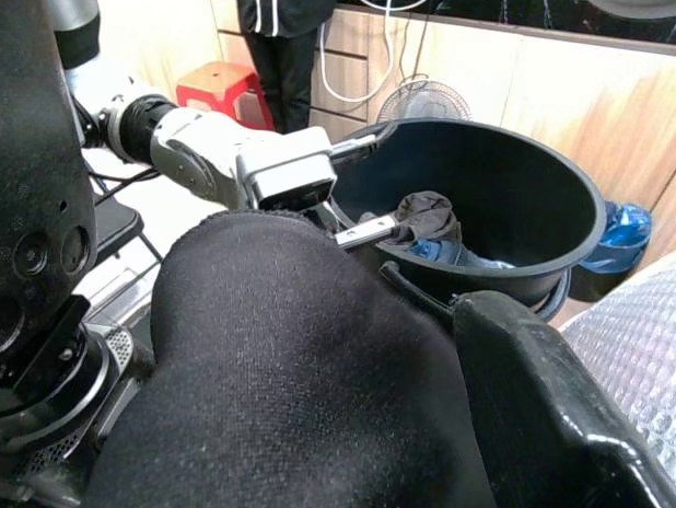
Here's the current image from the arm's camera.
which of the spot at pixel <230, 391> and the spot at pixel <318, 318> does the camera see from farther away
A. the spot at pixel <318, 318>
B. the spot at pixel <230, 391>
A
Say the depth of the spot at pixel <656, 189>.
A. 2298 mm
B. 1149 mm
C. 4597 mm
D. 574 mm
B
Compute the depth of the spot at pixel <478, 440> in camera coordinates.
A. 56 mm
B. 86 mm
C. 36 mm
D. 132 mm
B
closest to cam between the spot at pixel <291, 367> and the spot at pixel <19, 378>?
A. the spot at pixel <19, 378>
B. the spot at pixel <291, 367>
B
